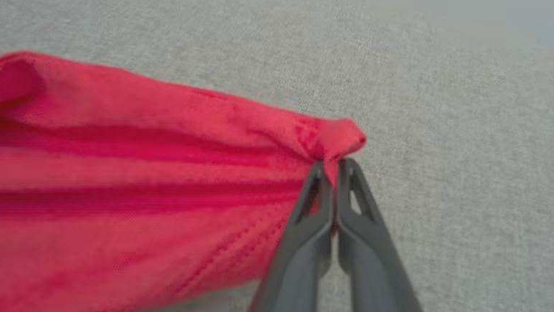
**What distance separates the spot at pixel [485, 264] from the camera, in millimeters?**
~146 mm

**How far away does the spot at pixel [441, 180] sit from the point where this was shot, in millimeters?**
~168 mm

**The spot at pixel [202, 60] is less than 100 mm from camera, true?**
no

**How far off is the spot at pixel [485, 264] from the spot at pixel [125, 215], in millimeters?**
~150 mm

